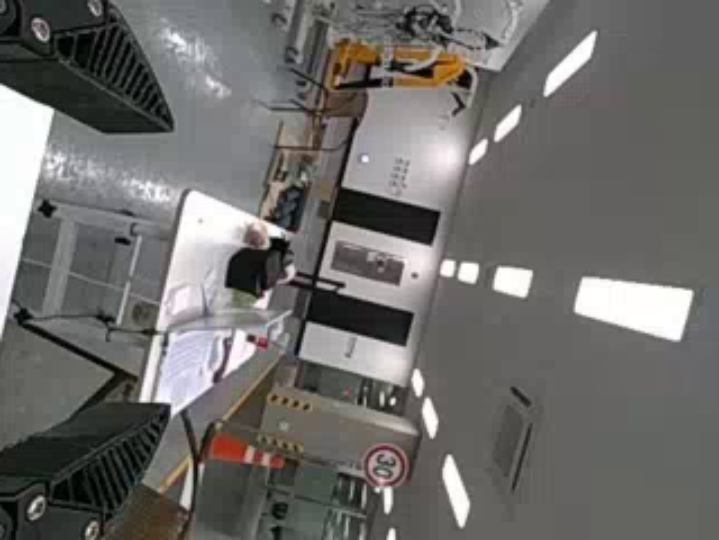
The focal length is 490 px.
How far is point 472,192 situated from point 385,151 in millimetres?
2146

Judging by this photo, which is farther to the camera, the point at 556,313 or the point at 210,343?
the point at 556,313

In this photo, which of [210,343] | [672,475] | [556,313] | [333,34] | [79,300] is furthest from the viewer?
[333,34]

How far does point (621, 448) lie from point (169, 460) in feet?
10.795

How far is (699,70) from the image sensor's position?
2.821 meters

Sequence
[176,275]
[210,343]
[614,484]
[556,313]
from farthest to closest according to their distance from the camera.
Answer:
[556,313], [614,484], [210,343], [176,275]

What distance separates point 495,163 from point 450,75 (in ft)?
6.927

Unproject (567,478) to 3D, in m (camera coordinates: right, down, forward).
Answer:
(1.335, 1.338, 3.140)

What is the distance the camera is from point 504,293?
17.416 ft

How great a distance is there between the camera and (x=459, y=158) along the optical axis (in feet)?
31.444

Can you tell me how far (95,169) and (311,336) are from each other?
305.44 inches

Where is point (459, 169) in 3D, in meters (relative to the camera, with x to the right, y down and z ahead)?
(1.959, -1.968, 9.580)

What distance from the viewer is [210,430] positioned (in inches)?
182.90

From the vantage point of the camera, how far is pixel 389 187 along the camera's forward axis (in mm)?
9545

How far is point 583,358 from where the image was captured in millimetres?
3324

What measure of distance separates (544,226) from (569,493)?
244.3 cm

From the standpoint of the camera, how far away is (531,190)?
5287 millimetres

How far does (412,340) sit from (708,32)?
7315mm

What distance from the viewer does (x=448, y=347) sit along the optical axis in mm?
7278

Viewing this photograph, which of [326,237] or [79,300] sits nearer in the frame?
[79,300]

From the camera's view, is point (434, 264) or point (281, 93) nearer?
point (281, 93)

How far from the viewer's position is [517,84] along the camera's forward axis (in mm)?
7117

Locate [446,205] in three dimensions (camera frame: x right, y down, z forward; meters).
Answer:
(1.690, -1.258, 9.564)
